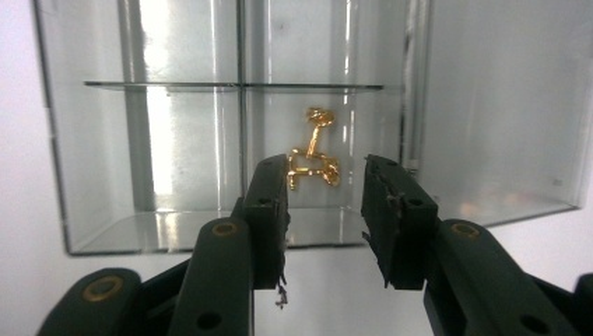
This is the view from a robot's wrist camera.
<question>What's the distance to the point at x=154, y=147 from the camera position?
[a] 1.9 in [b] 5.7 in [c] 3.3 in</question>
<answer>b</answer>
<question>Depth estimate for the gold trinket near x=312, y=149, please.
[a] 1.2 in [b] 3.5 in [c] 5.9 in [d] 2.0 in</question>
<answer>c</answer>
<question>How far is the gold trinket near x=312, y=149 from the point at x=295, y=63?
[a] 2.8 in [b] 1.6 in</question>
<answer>b</answer>
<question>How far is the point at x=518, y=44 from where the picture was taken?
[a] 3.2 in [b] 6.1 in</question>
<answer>b</answer>
